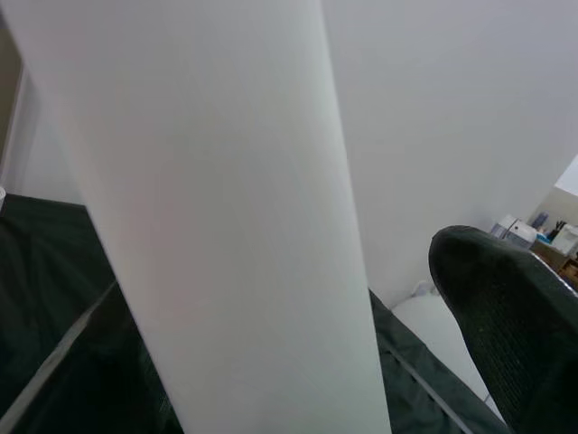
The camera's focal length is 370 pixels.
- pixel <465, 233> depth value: 8.7cm.
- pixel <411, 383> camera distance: 52.4cm.
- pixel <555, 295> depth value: 6.3cm.
